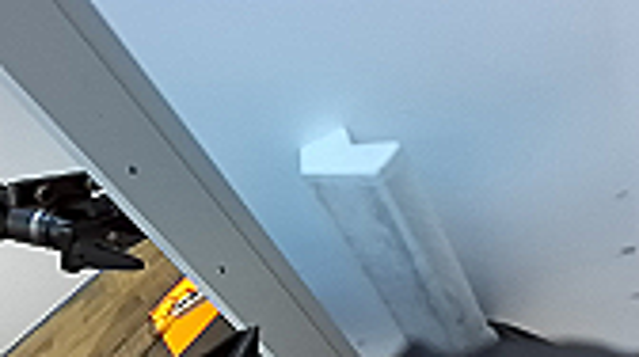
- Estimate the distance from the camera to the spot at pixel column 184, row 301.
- 2.06 m
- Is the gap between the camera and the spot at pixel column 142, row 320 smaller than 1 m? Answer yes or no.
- no
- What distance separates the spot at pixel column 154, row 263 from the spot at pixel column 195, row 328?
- 1.07 m
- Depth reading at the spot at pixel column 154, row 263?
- 2.69 m
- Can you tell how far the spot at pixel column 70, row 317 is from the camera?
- 2.72 m
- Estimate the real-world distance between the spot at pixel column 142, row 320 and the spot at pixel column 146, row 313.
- 0.06 m
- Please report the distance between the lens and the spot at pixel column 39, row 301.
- 1.79 m
